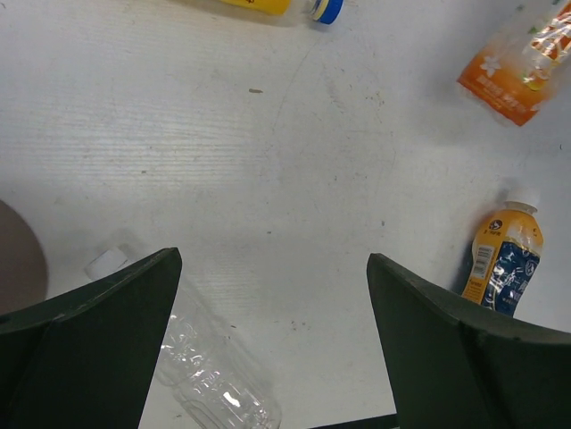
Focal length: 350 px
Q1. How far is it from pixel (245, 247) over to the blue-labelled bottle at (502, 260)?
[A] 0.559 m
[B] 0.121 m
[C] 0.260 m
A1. [C] 0.260 m

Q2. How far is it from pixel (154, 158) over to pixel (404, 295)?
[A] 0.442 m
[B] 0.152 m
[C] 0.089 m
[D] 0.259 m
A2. [D] 0.259 m

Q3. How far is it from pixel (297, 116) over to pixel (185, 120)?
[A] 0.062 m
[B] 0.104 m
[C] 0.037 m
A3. [B] 0.104 m

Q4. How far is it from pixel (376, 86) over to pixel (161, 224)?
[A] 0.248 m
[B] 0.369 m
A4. [A] 0.248 m

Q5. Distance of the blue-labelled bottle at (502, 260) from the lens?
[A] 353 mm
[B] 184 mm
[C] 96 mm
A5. [A] 353 mm

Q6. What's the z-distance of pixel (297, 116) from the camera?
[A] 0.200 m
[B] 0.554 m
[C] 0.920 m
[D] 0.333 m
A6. [D] 0.333 m

